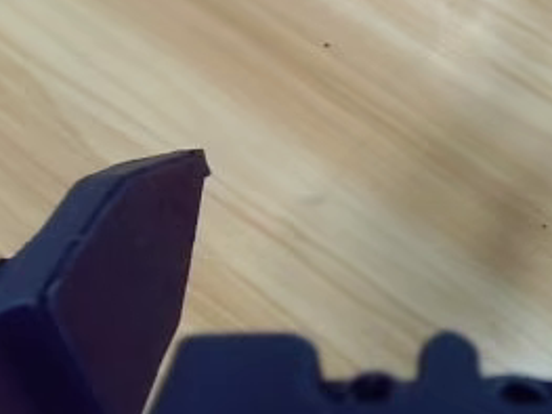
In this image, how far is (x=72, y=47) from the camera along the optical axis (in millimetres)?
403

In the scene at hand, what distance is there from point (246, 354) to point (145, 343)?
0.144ft

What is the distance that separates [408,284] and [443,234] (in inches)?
1.27

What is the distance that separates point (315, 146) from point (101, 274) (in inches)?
10.40

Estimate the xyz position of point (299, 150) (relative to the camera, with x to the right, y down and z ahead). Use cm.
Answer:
(1.2, -3.1, 35.1)

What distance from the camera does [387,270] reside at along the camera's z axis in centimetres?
32.2

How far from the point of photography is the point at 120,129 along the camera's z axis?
1.253ft

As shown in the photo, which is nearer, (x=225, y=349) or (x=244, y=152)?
(x=225, y=349)

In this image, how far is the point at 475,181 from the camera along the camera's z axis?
1.048 ft

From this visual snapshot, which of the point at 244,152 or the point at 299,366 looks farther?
the point at 244,152

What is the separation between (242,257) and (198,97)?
96 mm

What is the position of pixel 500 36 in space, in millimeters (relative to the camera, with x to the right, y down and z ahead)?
(124, -97, 334)

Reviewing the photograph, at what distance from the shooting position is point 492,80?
330mm

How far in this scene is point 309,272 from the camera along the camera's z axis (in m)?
0.333

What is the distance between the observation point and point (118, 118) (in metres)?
0.384

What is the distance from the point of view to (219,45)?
0.379 meters

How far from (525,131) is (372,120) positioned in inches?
3.34

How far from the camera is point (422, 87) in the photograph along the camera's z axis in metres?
0.340

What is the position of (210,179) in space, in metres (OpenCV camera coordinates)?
(-0.034, -0.015, 0.360)

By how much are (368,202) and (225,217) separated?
0.077m
